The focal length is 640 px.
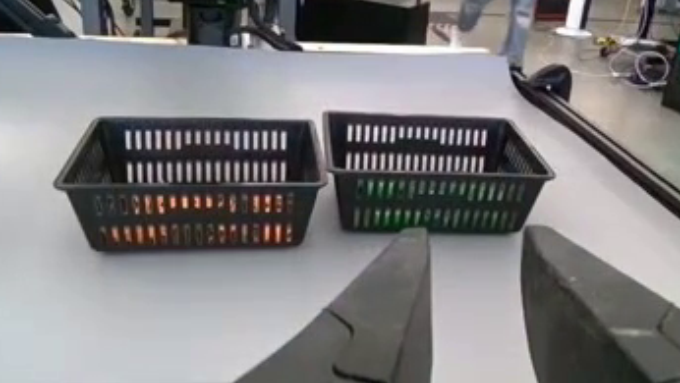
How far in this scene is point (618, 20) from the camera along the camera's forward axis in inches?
179.85

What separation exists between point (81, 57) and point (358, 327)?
0.758 metres

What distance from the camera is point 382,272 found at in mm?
86

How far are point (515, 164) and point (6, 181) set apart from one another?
38.1cm

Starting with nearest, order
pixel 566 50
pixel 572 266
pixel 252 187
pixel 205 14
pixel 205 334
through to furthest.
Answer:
pixel 572 266
pixel 205 334
pixel 252 187
pixel 205 14
pixel 566 50

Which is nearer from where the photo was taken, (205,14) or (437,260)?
(437,260)

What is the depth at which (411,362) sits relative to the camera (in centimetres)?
8.1

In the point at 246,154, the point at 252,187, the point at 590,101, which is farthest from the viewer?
the point at 590,101

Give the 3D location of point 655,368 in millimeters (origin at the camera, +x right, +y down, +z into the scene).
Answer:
(31, 17, 60)

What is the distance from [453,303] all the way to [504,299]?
0.033m

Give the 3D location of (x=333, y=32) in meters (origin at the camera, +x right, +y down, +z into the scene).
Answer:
(-0.024, -0.667, 2.661)

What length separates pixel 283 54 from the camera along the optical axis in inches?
32.15

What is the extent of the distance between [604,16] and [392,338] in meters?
5.196

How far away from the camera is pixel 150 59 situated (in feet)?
2.494

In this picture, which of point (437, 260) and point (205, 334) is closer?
point (205, 334)

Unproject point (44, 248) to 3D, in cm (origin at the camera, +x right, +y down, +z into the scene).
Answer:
(-18.0, 3.4, 41.4)

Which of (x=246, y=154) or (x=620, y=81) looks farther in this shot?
(x=620, y=81)

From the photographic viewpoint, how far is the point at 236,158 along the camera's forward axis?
496 millimetres

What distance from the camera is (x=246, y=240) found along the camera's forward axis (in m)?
0.424

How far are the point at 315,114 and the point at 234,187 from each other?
9.87 inches

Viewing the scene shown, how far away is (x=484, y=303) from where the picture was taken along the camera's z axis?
383 millimetres

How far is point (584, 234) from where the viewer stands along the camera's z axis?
459 mm

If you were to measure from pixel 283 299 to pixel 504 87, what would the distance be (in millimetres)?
494
